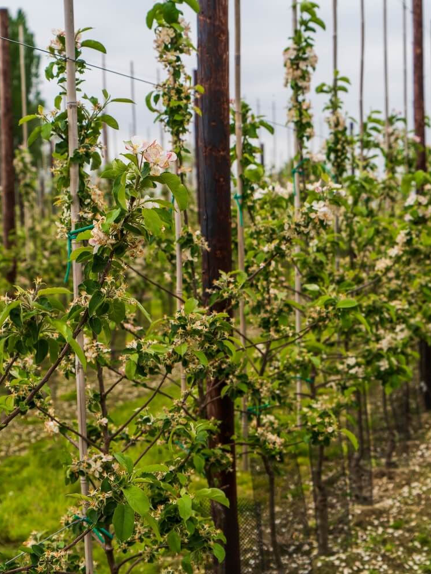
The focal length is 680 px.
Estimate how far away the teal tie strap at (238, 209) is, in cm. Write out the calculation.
Edges: (237, 194), (239, 225)
Real span ≈ 18.8 cm
Span in the image = √((239 − 237)² + (225 − 194)²) = 31 px
Depth = focal length × real span / span in the image = 680 × 18.8 / 31 = 412.4 cm
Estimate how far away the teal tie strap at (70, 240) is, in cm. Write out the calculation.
Edges: (91, 224), (64, 282)
Real span ≈ 22.1 cm
Span in the image = √((91 − 64)² + (282 − 224)²) = 64 px
Depth = focal length × real span / span in the image = 680 × 22.1 / 64 = 234.8 cm
